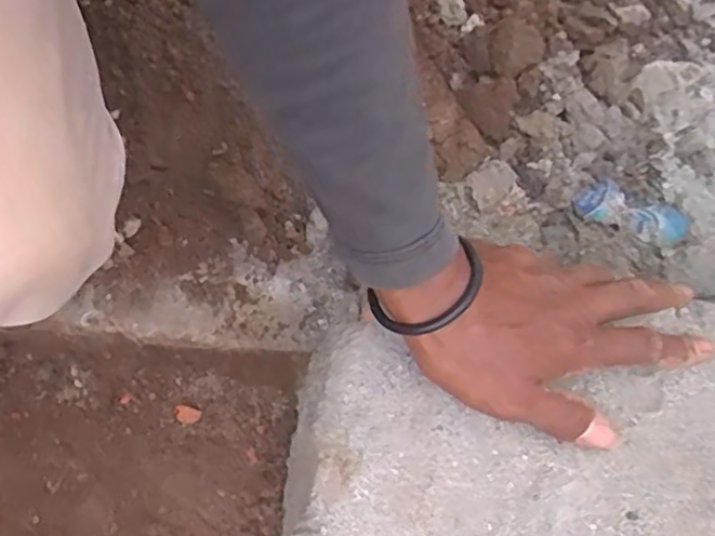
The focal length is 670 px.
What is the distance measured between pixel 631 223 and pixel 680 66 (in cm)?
14.4

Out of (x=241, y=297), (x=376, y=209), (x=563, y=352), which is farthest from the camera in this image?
(x=241, y=297)

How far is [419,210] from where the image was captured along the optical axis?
300 mm

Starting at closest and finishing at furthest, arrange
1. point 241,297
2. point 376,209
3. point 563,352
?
point 376,209 → point 563,352 → point 241,297

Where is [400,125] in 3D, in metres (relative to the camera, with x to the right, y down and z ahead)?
(0.016, -0.057, 0.287)

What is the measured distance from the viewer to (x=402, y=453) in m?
0.338

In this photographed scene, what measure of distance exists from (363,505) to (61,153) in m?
0.219

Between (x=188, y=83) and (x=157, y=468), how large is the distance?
340mm

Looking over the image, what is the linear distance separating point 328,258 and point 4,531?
381 mm

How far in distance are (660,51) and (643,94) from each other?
2.00 inches

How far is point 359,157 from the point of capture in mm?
294

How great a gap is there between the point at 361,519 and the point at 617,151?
40.7cm

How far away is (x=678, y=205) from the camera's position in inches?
23.31

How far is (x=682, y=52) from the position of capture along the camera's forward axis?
2.107 feet

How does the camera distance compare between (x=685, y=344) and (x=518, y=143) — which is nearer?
(x=685, y=344)

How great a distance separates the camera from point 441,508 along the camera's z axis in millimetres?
331

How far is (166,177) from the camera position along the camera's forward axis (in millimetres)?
556

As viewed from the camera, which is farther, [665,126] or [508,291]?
[665,126]

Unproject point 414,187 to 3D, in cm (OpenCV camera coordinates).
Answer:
(2.3, -3.3, 29.7)

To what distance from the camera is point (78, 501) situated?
0.569 m

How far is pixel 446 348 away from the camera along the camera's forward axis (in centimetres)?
32.6

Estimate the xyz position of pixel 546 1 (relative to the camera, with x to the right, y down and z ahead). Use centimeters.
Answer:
(15.5, -22.2, 62.2)

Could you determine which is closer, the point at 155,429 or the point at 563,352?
the point at 563,352
